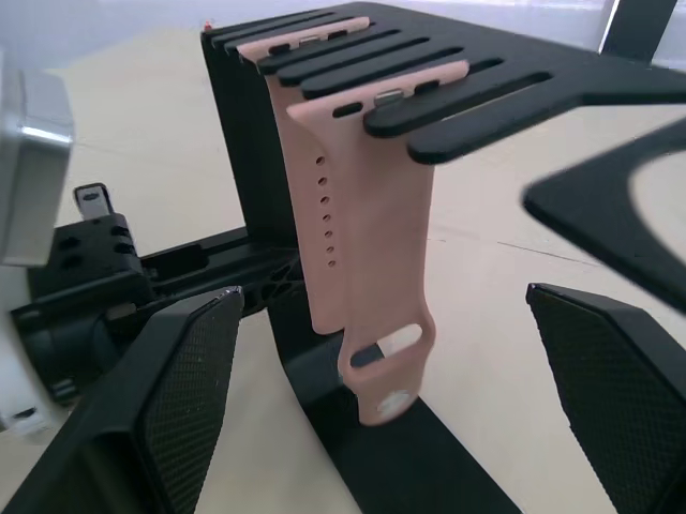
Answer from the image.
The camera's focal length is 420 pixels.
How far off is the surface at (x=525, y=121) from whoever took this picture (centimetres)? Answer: 6.4
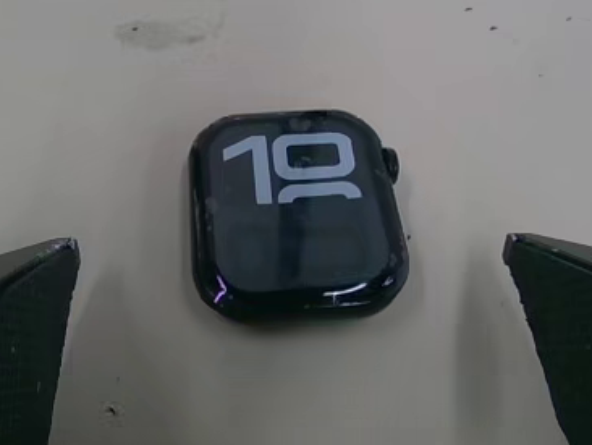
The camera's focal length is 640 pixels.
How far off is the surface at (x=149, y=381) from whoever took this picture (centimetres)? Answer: 10.2
